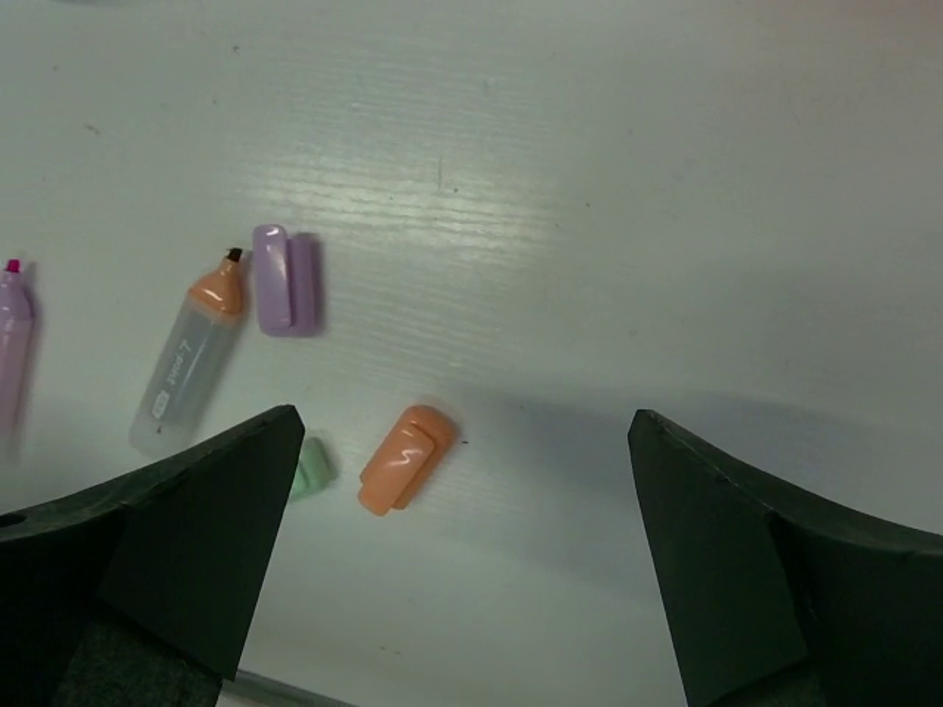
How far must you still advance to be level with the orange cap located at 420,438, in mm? Around 38 mm
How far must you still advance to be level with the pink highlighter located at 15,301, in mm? Around 106 mm
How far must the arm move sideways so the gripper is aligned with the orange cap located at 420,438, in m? 0.019 m to the left
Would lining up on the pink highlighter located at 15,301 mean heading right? No
